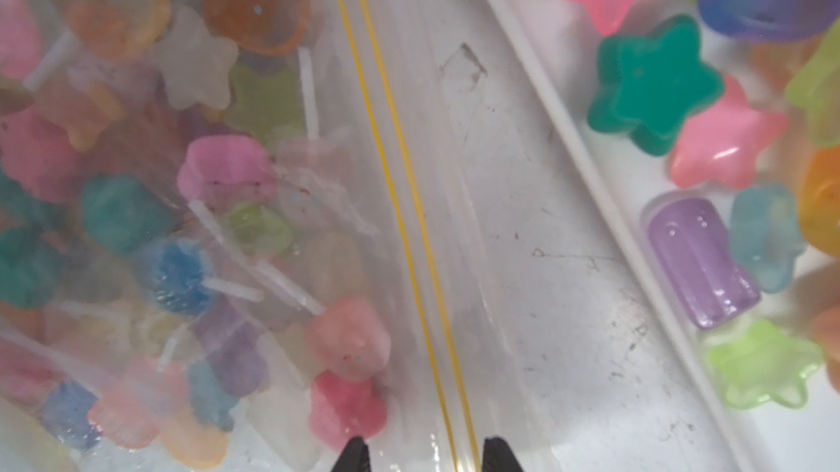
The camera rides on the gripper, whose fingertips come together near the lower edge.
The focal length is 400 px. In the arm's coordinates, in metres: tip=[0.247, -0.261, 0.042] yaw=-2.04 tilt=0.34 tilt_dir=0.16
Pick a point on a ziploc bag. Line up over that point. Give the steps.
Ziploc bag: pixel (414, 67)
Where the gripper would land: (449, 401)
Offset right in the picture ≈ -0.008 m
Offset up in the picture ≈ 0.086 m
Picture right, in the arm's axes = (cos(yaw), sin(yaw)) = (cos(-2.04), sin(-2.04)) = (-0.452, -0.892)
Picture up, in the arm's axes = (-sin(yaw), cos(yaw)) = (0.892, -0.452)
Move = offset right × picture right + offset up × picture up = -0.008 × (-0.452, -0.892) + 0.086 × (0.892, -0.452) = (0.080, -0.032) m
New position = tip + move = (0.247, -0.261) + (0.080, -0.032) = (0.327, -0.293) m
Length of the move = √(0.080² + (-0.032)²) = 0.086 m
Lined up already (within 0.02 m)? 0.086 ≥ 0.02, so no
